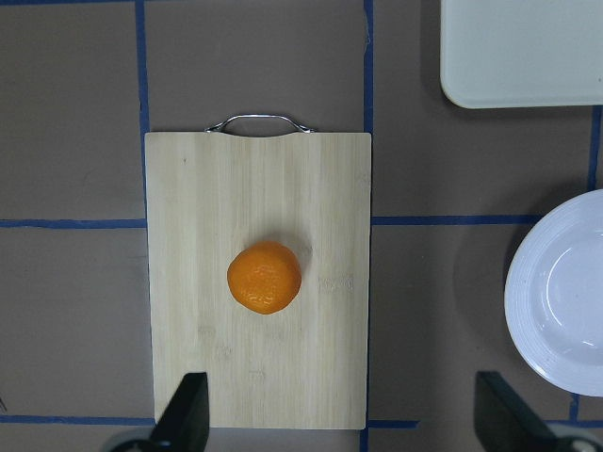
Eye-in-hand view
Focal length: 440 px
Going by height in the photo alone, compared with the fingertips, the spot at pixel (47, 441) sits lower.
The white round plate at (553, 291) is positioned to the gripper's right.
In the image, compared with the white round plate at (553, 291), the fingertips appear lower.
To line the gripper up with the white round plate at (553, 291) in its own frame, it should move 0.25 meters right and 0.05 meters down.
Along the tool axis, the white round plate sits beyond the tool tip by 0.31 meters.
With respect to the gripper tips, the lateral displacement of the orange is 0.05 meters left.
